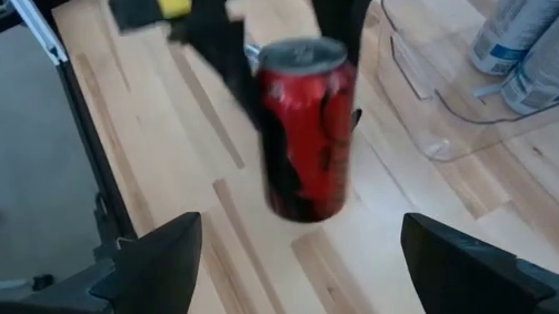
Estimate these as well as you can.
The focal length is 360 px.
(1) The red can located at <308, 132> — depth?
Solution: 22.3cm
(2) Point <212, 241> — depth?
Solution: 38.1cm
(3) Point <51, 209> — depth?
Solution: 135.0cm
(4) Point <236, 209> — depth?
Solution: 39.4cm
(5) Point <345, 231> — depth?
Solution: 37.4cm
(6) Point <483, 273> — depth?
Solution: 7.1cm
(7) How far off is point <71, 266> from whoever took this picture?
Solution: 124.7cm
